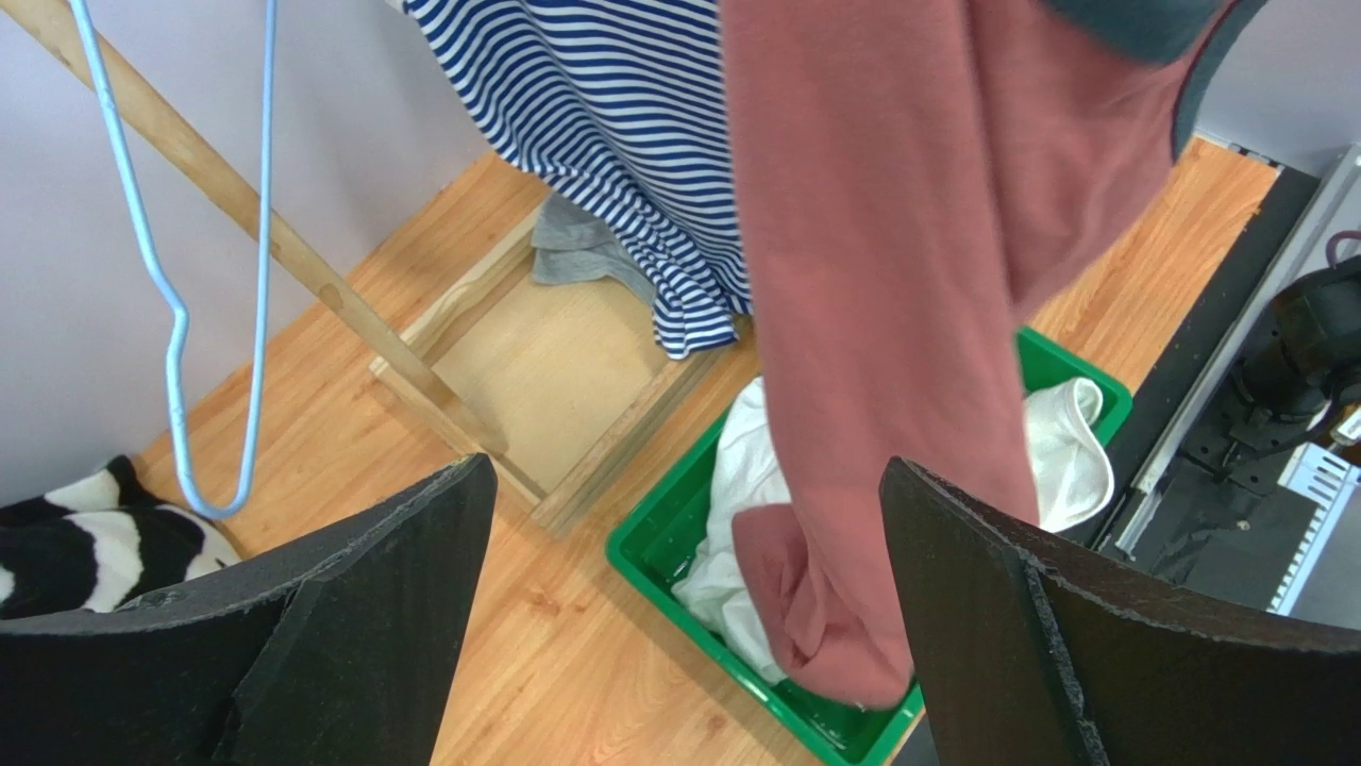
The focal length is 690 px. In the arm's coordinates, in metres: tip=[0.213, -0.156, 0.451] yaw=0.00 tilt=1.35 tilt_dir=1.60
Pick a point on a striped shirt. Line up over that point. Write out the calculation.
Striped shirt: at (623, 128)
Spot straight below the gripper: (753, 661)
Error right in the image ≈ -0.076 m
Error up in the image ≈ 0.340 m
Image right, in the arm's axes = (cos(yaw), sin(yaw)) = (cos(0.00), sin(0.00)) = (1.000, 0.000)
Image up, in the arm's axes = (-sin(yaw), cos(yaw)) = (0.000, 1.000)
Move = error right × image right + error up × image up = -0.076 × (1.000, 0.000) + 0.340 × (0.000, 1.000) = (-0.076, 0.340) m
Goal = tip + move = (0.213, -0.156) + (-0.076, 0.340) = (0.137, 0.184) m
Distance to move = √((-0.076)² + 0.340²) = 0.348 m
Lined up to begin with (within 0.02 m)? 0.348 ≥ 0.02, so no
